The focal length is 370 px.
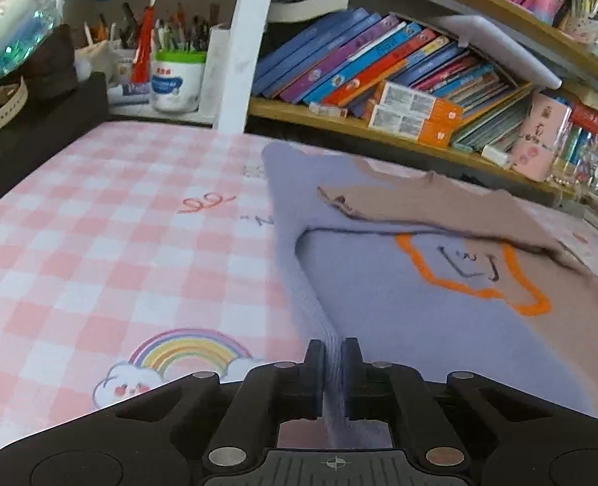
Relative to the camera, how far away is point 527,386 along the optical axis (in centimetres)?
16.6

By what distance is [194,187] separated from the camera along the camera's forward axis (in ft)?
1.13

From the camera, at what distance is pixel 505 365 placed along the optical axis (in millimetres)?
181

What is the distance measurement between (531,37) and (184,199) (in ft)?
2.27

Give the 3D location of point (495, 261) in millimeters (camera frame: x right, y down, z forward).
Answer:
(194, 17, 331)

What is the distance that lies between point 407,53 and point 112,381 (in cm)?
61.6

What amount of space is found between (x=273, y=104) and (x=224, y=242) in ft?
1.17

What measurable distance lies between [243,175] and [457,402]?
347 mm

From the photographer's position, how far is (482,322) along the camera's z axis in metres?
0.21

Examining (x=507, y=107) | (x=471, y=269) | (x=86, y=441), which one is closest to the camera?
(x=86, y=441)

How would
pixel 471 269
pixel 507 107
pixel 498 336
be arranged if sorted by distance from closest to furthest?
1. pixel 498 336
2. pixel 471 269
3. pixel 507 107

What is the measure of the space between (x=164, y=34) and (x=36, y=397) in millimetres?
623

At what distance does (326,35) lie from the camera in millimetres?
533

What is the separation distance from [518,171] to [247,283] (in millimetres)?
591

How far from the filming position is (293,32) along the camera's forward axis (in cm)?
54.9

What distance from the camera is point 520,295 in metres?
0.28

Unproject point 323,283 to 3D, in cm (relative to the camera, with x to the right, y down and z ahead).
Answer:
(1.6, 2.7, 24.8)

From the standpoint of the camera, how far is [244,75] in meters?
0.48

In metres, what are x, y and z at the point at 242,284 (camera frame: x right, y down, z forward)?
(-0.037, 0.027, 0.239)

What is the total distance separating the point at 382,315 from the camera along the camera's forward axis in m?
0.22

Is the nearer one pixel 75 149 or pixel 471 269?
pixel 471 269

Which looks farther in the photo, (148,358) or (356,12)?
(356,12)
